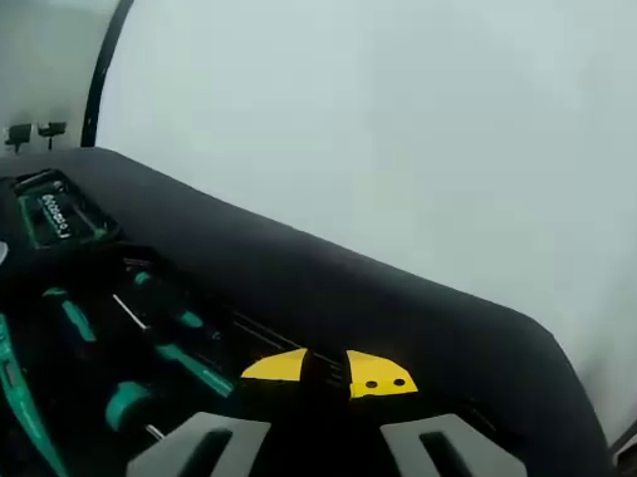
3D distance between point (503, 180) and the plain white wall located at (434, 118) (centimetres):
11.8
the plain white wall located at (434, 118) z-depth (centimetres):
28.3
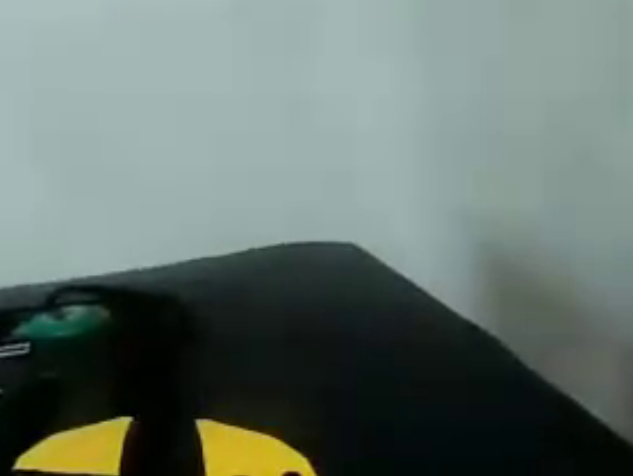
3D distance between point (502, 74) and the black table located at (404, 386) (centimetres):
54.2
the dark tool handle located at (149, 386) z-depth (centimetres):
19.3
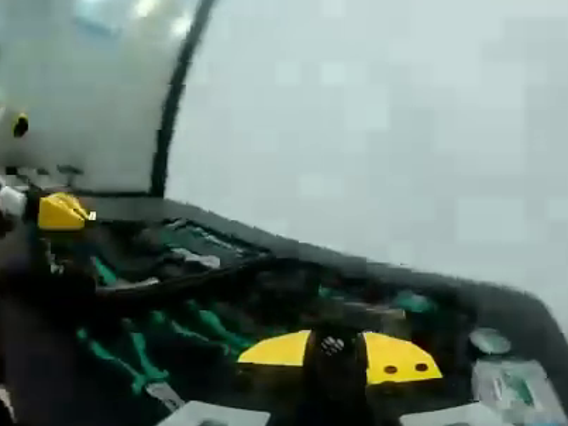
3D distance between the open black toolbox located at (316, 298) and point (392, 306) (centimetres):
9.4
point (162, 330) z-depth (centimetres):
23.2
